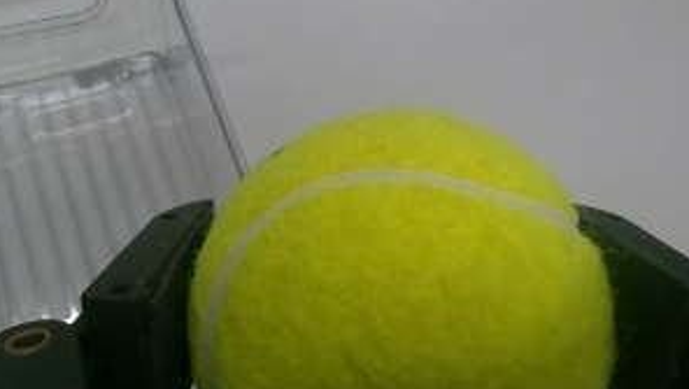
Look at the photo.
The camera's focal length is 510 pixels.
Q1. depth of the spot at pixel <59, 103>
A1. Around 0.227 metres

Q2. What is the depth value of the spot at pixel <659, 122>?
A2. Around 0.292 metres

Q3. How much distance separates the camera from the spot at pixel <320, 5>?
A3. Around 0.275 metres

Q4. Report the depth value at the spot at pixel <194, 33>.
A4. Around 0.254 metres

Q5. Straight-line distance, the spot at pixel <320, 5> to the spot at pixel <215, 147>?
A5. Around 0.100 metres

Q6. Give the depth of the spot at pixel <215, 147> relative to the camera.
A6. Around 0.234 metres

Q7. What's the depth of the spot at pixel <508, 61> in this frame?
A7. Around 0.286 metres

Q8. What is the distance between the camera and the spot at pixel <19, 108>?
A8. Around 0.223 metres

